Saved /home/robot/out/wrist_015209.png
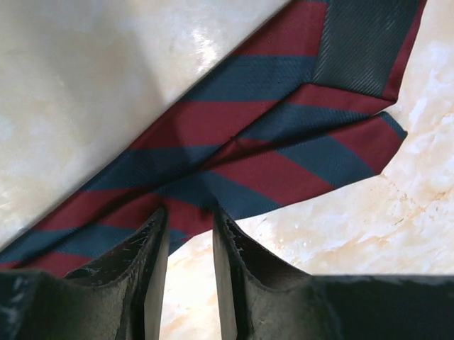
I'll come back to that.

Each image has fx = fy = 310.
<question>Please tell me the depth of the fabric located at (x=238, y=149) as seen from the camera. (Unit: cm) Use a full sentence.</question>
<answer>Along the camera's viewing axis, the fabric located at (x=238, y=149) is 14.9 centimeters out.</answer>
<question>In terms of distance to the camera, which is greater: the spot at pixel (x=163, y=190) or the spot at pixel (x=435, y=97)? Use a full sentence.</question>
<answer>Of the spot at pixel (x=163, y=190) and the spot at pixel (x=435, y=97), the one farther from the camera is the spot at pixel (x=435, y=97).</answer>
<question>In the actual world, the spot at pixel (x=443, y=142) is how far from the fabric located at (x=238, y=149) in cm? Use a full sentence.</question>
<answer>Measured point to point, the spot at pixel (x=443, y=142) and the fabric located at (x=238, y=149) are 12.9 centimeters apart.</answer>
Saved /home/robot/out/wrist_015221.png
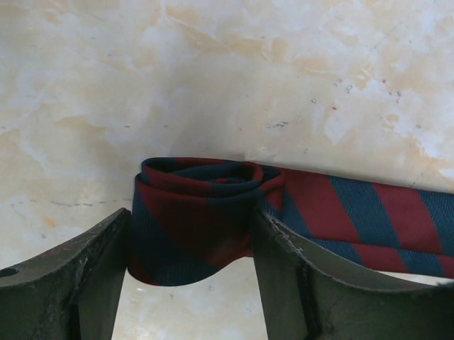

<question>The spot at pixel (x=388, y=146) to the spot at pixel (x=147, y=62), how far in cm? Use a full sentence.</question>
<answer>The 3D distance between the spot at pixel (x=388, y=146) and the spot at pixel (x=147, y=62) comes to 13.4 centimeters.</answer>
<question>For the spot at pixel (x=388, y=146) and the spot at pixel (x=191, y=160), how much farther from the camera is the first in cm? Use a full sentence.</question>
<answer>The spot at pixel (x=388, y=146) is more remote from the camera than the spot at pixel (x=191, y=160) by 2.4 centimeters.</answer>
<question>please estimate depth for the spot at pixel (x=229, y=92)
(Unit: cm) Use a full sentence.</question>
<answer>In camera coordinates, the spot at pixel (x=229, y=92) has a depth of 15.0 centimeters.</answer>
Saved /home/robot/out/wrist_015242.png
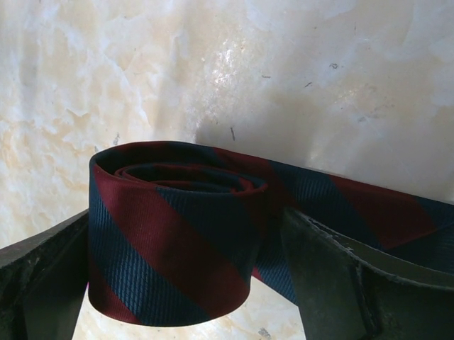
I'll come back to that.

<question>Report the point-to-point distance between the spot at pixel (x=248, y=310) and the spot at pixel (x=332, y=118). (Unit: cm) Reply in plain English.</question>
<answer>Straight-line distance, the spot at pixel (x=248, y=310) to the spot at pixel (x=332, y=118): 12.2 centimeters.</answer>
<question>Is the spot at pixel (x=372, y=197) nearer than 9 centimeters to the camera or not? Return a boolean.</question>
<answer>false</answer>
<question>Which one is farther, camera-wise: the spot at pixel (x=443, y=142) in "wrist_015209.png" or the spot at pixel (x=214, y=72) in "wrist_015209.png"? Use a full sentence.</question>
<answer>Between the spot at pixel (x=214, y=72) in "wrist_015209.png" and the spot at pixel (x=443, y=142) in "wrist_015209.png", the one that lies farther from the camera is the spot at pixel (x=443, y=142) in "wrist_015209.png".</answer>
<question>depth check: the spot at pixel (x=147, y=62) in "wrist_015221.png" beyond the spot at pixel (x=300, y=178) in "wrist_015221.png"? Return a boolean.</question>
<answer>false</answer>
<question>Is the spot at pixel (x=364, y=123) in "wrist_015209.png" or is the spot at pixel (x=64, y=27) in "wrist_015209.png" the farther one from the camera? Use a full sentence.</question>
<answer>Given the spot at pixel (x=364, y=123) in "wrist_015209.png" and the spot at pixel (x=64, y=27) in "wrist_015209.png", the farther one from the lens is the spot at pixel (x=364, y=123) in "wrist_015209.png".</answer>
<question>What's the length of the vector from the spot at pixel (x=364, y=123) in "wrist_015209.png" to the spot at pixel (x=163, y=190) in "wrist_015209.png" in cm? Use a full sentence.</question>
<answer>The actual distance between the spot at pixel (x=364, y=123) in "wrist_015209.png" and the spot at pixel (x=163, y=190) in "wrist_015209.png" is close to 10.6 centimeters.</answer>
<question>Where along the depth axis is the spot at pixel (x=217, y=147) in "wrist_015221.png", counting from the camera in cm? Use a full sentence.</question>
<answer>The z-distance from the camera to the spot at pixel (x=217, y=147) in "wrist_015221.png" is 15.5 centimeters.</answer>
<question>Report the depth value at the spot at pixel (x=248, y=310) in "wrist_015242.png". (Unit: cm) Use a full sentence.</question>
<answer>The depth of the spot at pixel (x=248, y=310) in "wrist_015242.png" is 18.5 centimeters.</answer>
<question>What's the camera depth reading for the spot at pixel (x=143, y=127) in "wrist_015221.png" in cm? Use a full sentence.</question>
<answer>The spot at pixel (x=143, y=127) in "wrist_015221.png" is at a depth of 14.6 centimeters.</answer>
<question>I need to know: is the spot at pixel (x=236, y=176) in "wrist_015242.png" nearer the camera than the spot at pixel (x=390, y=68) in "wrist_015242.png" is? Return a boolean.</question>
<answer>false</answer>
